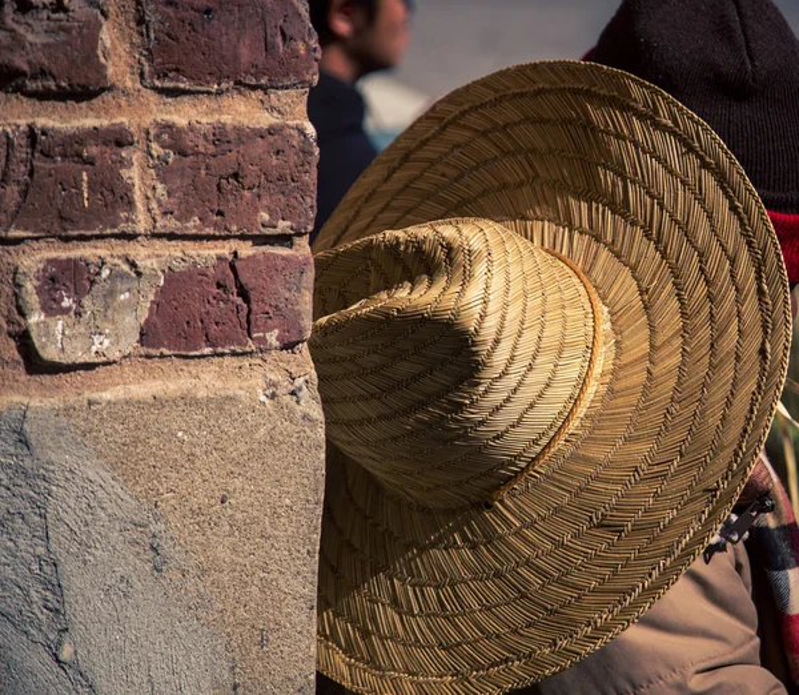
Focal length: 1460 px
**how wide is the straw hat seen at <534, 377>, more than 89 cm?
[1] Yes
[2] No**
2

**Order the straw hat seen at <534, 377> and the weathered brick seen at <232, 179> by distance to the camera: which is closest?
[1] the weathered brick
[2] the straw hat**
1

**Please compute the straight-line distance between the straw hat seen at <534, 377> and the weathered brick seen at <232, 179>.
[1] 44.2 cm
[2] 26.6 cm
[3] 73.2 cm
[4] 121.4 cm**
2

